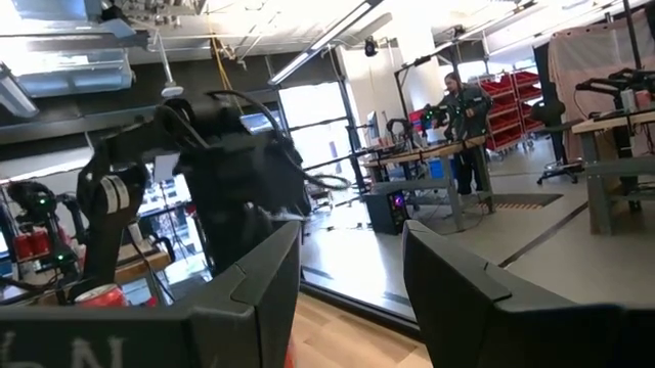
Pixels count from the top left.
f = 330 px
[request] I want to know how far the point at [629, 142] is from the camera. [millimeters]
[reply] Its depth is about 2549 mm.
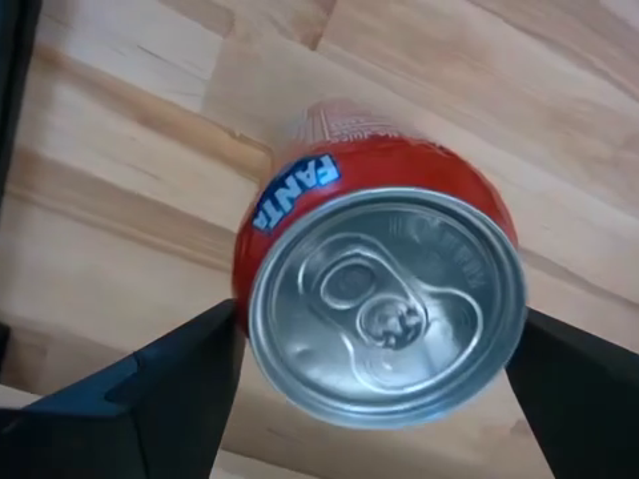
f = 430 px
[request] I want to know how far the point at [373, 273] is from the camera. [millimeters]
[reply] Its depth is about 81 mm.
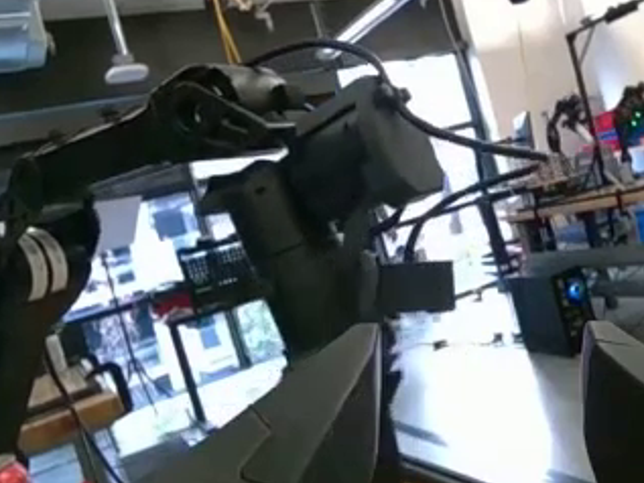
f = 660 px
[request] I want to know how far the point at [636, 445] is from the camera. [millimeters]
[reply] Its depth is about 76 mm.
